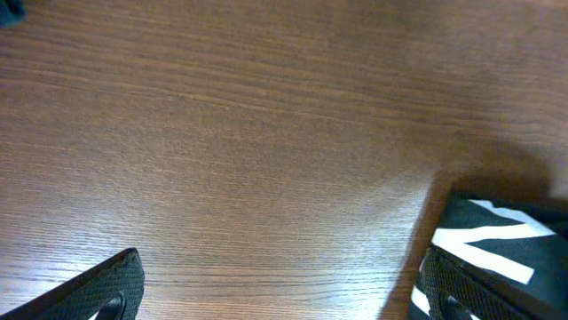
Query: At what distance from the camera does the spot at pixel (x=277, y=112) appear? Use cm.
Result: 22.4 centimeters.
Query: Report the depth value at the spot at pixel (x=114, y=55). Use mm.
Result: 205 millimeters.
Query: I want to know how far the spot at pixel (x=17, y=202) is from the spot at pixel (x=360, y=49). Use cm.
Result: 29.3 centimeters.
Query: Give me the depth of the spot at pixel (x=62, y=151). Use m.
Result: 0.218 meters.
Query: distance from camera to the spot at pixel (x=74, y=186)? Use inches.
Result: 8.9 inches.
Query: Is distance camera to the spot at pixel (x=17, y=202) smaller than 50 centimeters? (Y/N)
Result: Y.
